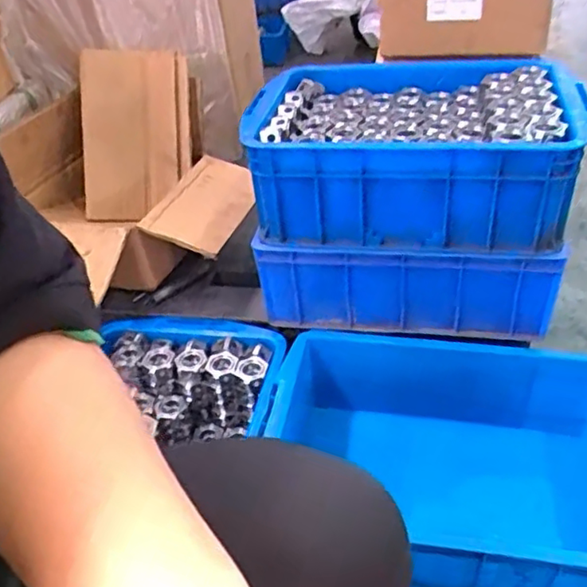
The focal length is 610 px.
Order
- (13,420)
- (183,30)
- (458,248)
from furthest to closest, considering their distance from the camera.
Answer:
1. (183,30)
2. (458,248)
3. (13,420)

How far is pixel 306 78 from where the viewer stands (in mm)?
960

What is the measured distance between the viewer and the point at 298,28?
8.319 ft

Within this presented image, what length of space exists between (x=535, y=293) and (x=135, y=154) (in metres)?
0.740

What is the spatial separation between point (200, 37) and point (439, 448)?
0.952 metres

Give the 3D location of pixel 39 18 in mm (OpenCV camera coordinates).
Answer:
(-468, -506, 1143)

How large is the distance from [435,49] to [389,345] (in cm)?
54.8

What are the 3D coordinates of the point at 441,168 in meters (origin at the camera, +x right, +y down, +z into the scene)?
(0.176, -0.149, 0.727)

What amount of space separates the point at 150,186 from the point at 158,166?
41 mm

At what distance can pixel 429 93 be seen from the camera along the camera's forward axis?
0.914 meters

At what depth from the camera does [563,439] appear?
2.881 feet

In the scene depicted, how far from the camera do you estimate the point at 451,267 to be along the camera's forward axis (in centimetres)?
79.9

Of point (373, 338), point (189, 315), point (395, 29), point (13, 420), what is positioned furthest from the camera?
point (395, 29)

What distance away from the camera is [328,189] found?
78.5cm

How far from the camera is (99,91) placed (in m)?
1.142

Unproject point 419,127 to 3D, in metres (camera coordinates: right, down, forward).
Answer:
(0.172, -0.227, 0.838)

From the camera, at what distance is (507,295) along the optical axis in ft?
2.654

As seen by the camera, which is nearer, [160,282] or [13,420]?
[13,420]

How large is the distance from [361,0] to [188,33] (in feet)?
4.666

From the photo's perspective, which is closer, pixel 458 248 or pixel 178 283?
pixel 458 248

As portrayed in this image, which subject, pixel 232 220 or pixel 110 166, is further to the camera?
pixel 110 166

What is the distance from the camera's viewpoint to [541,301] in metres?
0.807

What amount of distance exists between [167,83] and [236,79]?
24.63 inches
